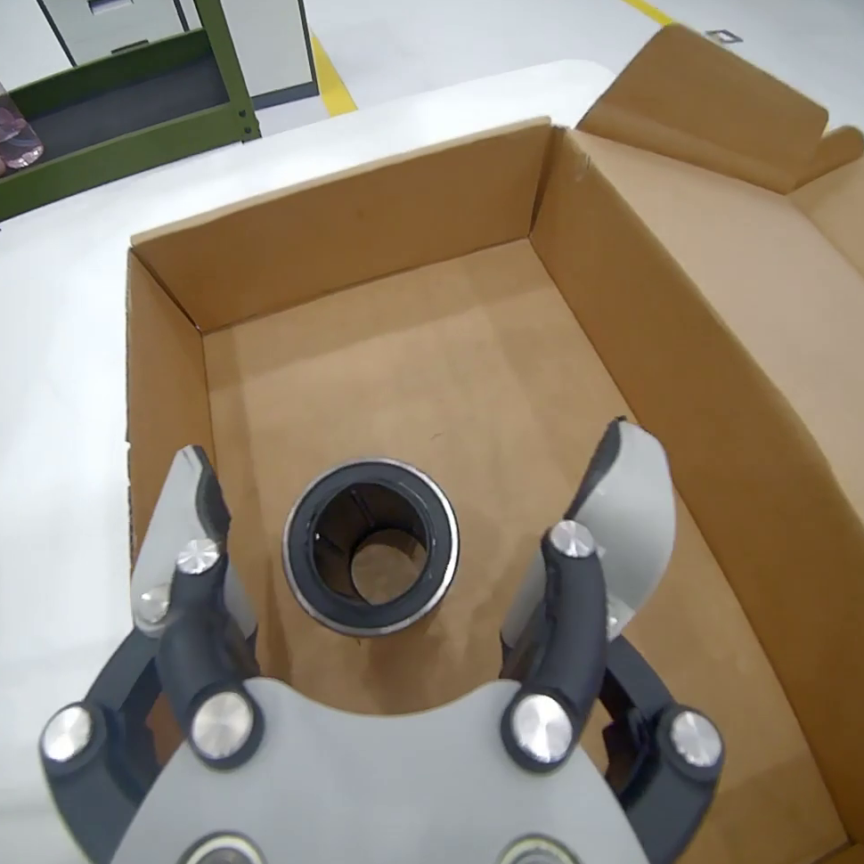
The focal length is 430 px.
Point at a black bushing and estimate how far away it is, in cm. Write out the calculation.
Location: (309, 559)
Edge pixels: (282, 548), (459, 548)
Apparent size = 459 - 282 = 177 px
True size: about 4.9 cm
Distance from the camera = focal length * true size / apparent size = 430 * 4.9 / 177 = 11.9 cm
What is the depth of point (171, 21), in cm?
118.9
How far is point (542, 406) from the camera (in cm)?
20.0
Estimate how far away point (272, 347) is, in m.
0.232
